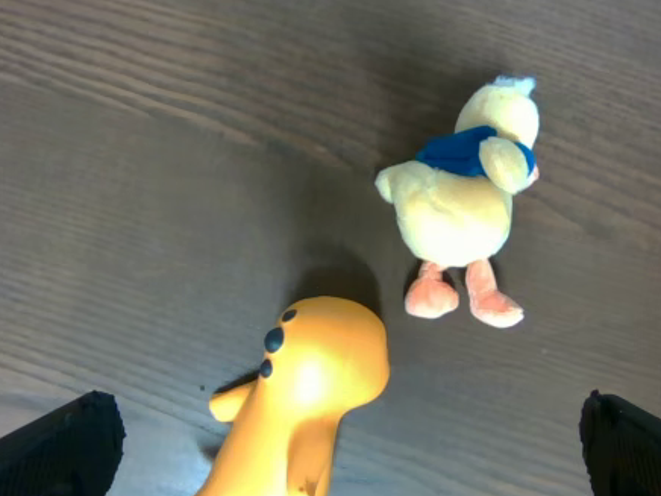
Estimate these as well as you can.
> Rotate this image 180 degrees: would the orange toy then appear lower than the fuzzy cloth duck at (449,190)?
no
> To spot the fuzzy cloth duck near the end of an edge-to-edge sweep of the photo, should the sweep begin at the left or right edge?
left
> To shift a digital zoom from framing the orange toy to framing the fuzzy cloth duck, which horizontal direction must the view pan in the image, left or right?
right
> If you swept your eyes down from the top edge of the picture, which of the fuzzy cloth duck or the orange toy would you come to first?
the fuzzy cloth duck
